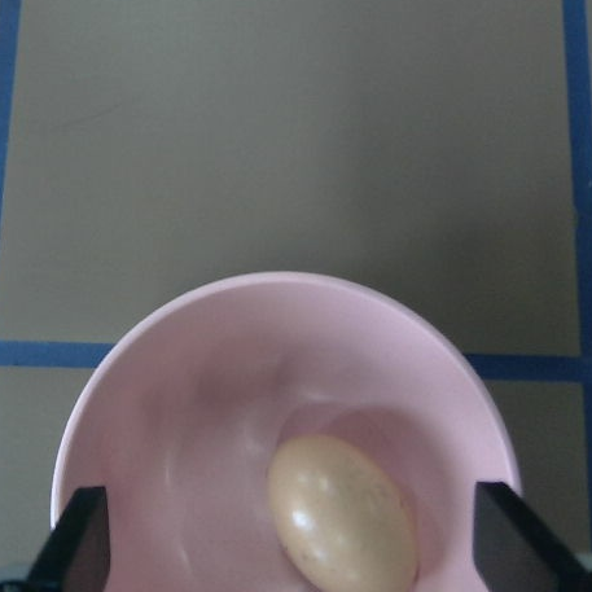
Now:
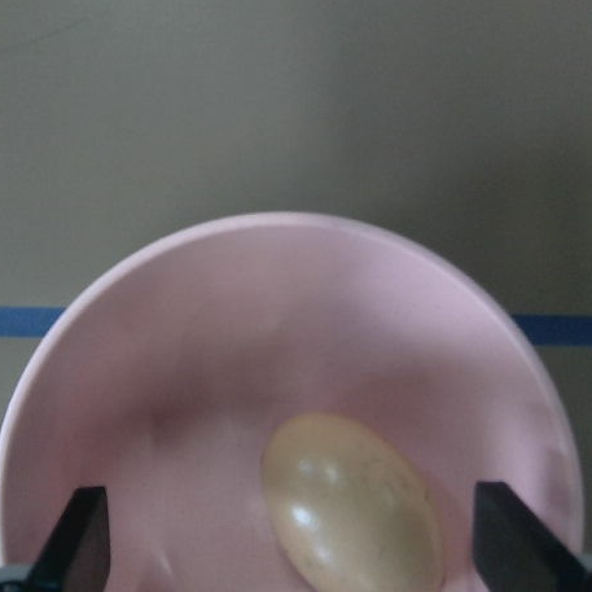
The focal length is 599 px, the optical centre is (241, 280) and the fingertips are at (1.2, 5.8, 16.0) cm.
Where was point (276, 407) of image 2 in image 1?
[279, 428]
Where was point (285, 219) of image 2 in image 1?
[287, 277]
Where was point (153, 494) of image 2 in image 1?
[175, 501]
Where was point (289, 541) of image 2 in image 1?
[288, 539]
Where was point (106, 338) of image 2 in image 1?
[144, 369]
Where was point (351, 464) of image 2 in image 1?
[340, 476]
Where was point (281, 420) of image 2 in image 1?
[283, 439]
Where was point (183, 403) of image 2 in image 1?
[202, 423]
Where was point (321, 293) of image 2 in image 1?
[317, 335]
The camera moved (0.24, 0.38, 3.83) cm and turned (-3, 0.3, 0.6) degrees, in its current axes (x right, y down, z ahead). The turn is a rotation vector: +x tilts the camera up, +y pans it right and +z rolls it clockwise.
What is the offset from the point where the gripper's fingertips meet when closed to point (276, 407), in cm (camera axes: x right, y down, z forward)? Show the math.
In image 1: (279, 428)
Lens distortion: small
Corrected for the turn = (279, 428) rotated by (3, -0.3, -0.6) degrees = (277, 395)
Parallax in y = 395 − 407 = -12 px
Pixels from centre = 395 − 280 = 115 px
Depth = (focal length × move down − pixels from centre × move ahead) / parallax = (599 × 0.38 − 115 × 3.83) / (-12) = (227.62 − 440.45) / (-12) = -212.83 / (-12) = 17.7 cm
Right of the camera = (x − centre x) × depth / focal length = (276 − 241) × 17.7 / 599 = 1.0 cm
Down from the camera = (y − centre y) × depth / focal length = (407 − 280) × 17.7 / 599 = 3.8 cm
From the fingertips = (right, down, depth) − fingertips = (1.0, 3.8, 17.7) − (1.2, 5.8, 16.0) = (-0.2, -2.0, 1.7) cm
Between the fingers? no
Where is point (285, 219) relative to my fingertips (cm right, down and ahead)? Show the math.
In image 1: (287, 277)
Lens distortion: small
Corrected for the turn = (287, 277) rotated by (3, -0.3, -0.6) degrees = (284, 245)
Parallax in y = 245 − 219 = 26 px
Pixels from centre = 245 − 280 = -35 px
Depth = (focal length × move down − pixels from centre × move ahead) / parallax = (599 × 0.38 − (-35) × 3.83) / 26 = (227.62 − (-134.05)) / 26 = 361.67 / 26 = 13.9 cm
Right of the camera = (x − centre x) × depth / focal length = (285 − 241) × 13.9 / 599 = 1.0 cm
Down from the camera = (y − centre y) × depth / focal length = (219 − 280) × 13.9 / 599 = -1.4 cm
From the fingertips = (right, down, depth) − fingertips = (1.0, -1.4, 13.9) − (1.2, 5.8, 16.0) = (-0.2, -7.2, -2.1) cm
Between the fingers? no
